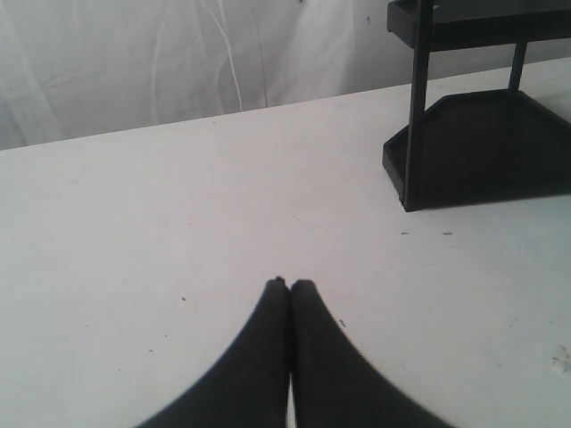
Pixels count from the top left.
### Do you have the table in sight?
Yes

